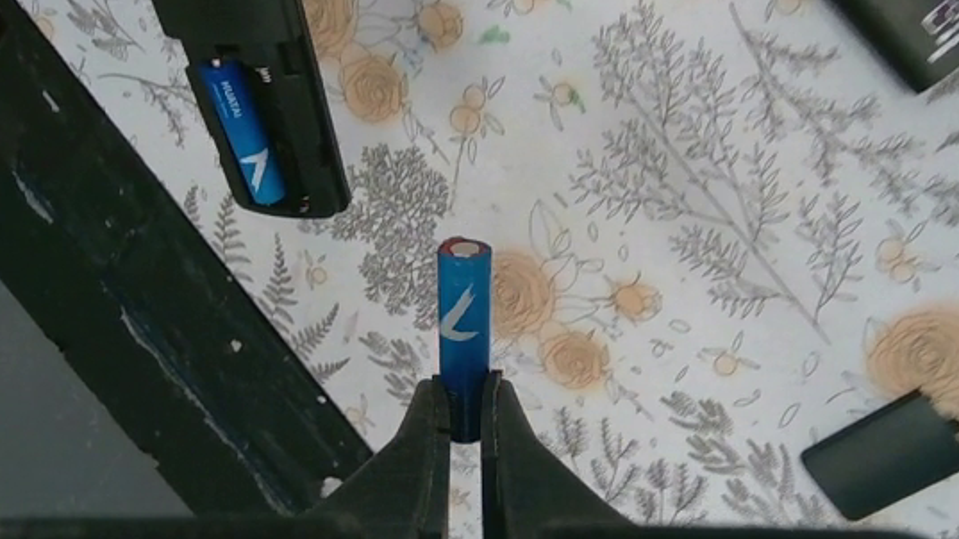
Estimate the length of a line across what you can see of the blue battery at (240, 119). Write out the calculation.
Actual size ≈ 4.2 cm
Edge pixels: (216, 62), (275, 202)
Size in the image = √((275 − 216)² + (202 − 62)²) = 152 px
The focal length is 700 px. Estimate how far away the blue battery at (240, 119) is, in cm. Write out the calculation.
Distance = focal length × actual size ÷ size in the image = 700 × 4.2 ÷ 152 = 19.3 cm
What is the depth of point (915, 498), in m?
0.296
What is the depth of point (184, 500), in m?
0.397
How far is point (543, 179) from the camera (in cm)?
29.3
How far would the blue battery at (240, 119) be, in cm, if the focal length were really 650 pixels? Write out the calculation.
Distance = focal length × actual size ÷ size in the image = 650 × 4.2 ÷ 152 = 18.0 cm
